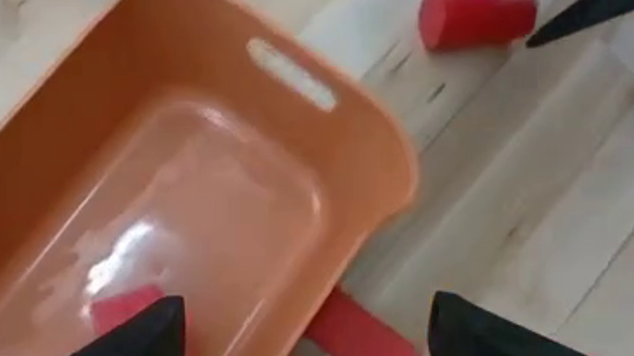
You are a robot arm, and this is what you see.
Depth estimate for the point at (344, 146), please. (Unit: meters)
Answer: The camera is 0.263 m from the point at (344, 146).
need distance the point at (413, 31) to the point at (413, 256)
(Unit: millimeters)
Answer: 133 mm or so.
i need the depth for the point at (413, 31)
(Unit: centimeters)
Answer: Close to 34.5 cm.
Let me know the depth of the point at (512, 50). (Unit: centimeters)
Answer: It's about 35.8 cm away.
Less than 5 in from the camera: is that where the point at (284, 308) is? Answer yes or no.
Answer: no
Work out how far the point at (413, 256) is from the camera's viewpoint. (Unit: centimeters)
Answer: About 30.8 cm from the camera.
